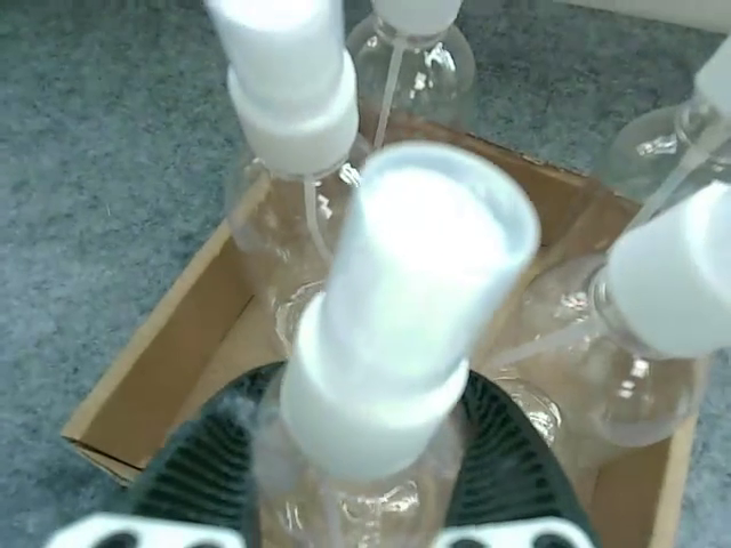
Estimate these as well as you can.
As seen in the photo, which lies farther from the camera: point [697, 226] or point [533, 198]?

Point [533, 198].

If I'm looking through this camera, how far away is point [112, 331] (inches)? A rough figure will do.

About 8 inches.

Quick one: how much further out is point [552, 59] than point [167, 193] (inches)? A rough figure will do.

About 2 inches.

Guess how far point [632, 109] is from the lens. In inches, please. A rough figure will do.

About 10 inches.

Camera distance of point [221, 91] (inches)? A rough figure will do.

About 10 inches.

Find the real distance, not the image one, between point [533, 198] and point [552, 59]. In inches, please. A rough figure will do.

About 5 inches.

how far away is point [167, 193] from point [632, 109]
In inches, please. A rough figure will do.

About 9 inches.

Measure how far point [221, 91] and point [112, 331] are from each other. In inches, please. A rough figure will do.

About 5 inches.

